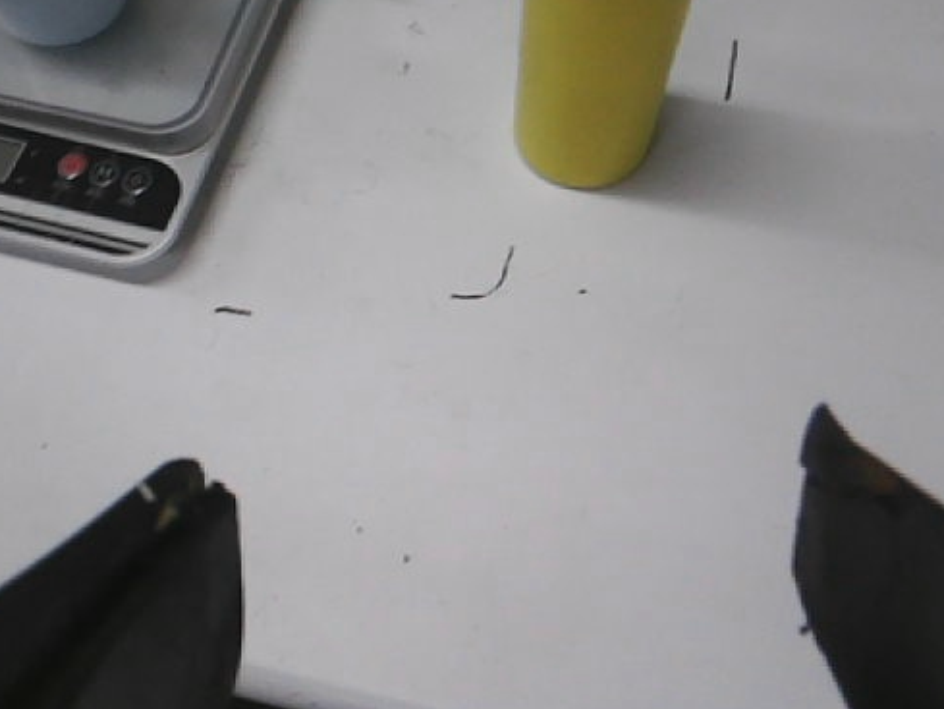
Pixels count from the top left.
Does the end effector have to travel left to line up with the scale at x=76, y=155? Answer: Yes.
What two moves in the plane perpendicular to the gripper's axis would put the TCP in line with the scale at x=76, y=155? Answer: Left by 18.2 cm and down by 3.1 cm.
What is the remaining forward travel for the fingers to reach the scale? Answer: Roughly 29.7 cm.
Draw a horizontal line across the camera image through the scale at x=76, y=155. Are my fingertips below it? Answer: Yes.
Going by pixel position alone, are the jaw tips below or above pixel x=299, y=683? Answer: Above.
